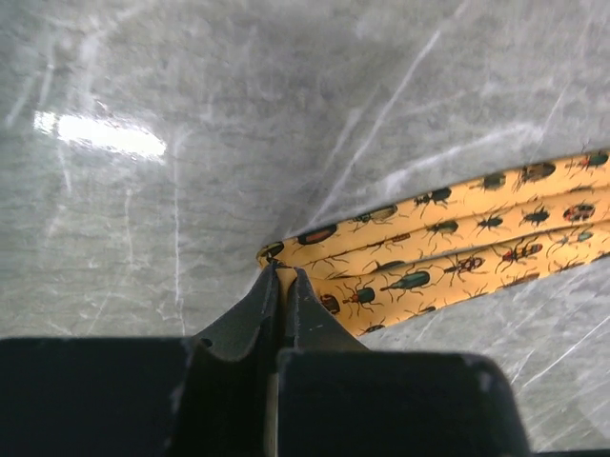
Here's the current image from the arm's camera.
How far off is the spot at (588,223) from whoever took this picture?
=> 23.9cm
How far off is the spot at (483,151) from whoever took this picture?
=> 20.6cm
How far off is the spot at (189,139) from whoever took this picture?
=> 17.0cm
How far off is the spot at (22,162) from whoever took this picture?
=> 15.9cm
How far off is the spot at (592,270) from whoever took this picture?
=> 27.7cm
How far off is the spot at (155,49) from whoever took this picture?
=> 15.0cm
